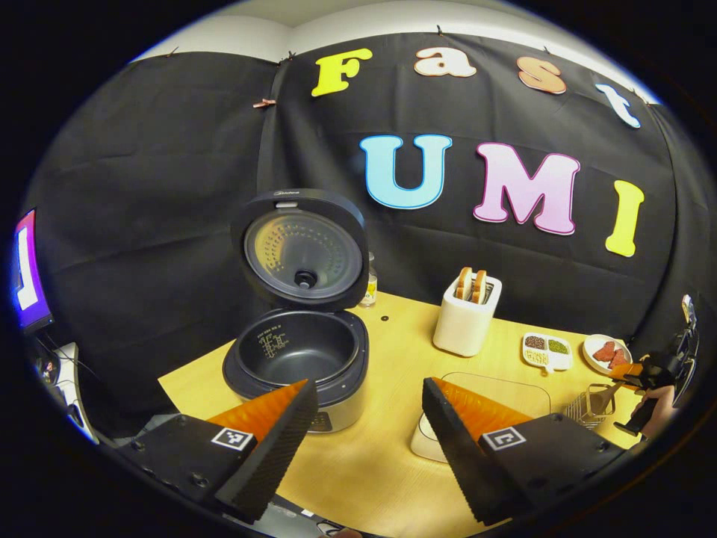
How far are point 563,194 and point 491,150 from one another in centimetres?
27.5

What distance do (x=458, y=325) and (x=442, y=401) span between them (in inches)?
16.79

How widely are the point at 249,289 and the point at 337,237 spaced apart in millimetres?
868

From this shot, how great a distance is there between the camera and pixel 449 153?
0.633 metres

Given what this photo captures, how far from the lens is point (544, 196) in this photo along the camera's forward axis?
0.521 meters

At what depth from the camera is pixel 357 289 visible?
1.329 feet

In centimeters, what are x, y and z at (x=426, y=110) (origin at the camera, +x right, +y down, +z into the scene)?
(21.7, -60.7, 61.0)

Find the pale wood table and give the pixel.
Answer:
(370, 471)

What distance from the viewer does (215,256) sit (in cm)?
88.2

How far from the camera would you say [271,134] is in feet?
2.957

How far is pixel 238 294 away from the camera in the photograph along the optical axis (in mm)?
1001

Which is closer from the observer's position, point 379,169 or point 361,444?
point 361,444

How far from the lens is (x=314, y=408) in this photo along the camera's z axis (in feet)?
0.420

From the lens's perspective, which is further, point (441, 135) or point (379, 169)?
point (379, 169)

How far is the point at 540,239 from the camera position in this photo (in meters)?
0.570

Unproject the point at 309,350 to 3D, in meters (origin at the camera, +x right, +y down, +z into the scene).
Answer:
(-0.105, 0.194, 0.467)

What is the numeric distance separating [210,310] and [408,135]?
43.43 inches
